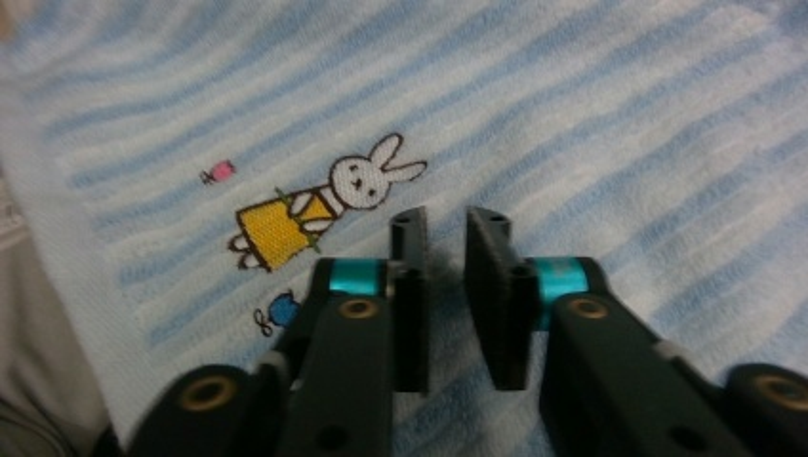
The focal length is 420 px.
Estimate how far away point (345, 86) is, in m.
0.176
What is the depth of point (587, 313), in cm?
7.1
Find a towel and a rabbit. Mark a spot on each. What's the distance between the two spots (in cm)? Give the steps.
Towel: pixel (223, 126), depth ≈ 17.5 cm
Rabbit: pixel (284, 223), depth ≈ 15.6 cm
Difference across the image ≈ 5.2 cm
Depth difference = 17.5 − 15.6 = 1.9 cm
Total distance = √(difference across the image² + depth difference²) = √(5.2² + 1.9²) = 5.5 cm
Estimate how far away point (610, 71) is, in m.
0.168
